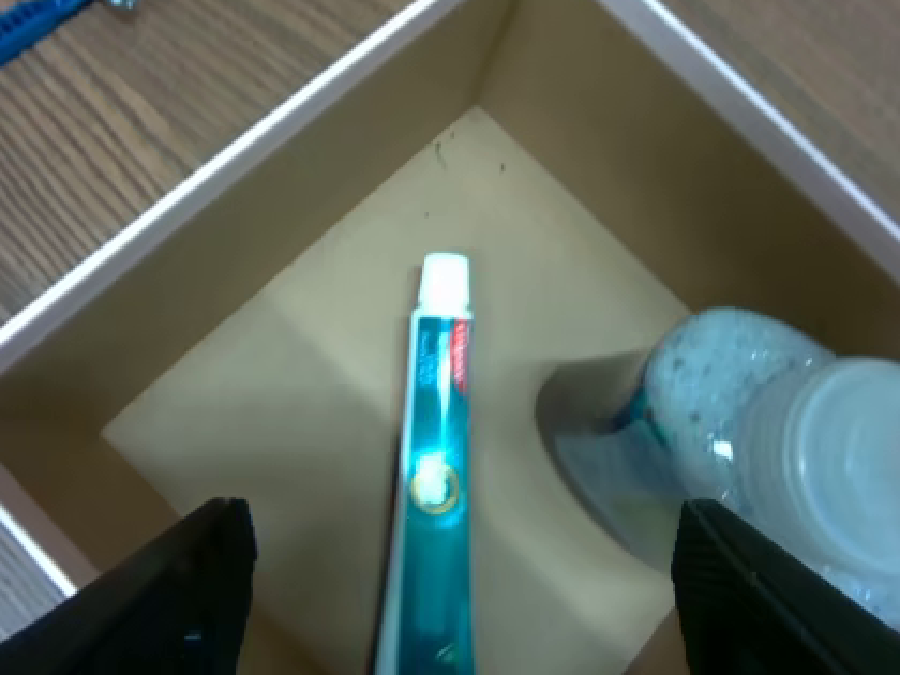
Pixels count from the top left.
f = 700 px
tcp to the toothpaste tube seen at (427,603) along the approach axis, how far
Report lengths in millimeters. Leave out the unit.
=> 76
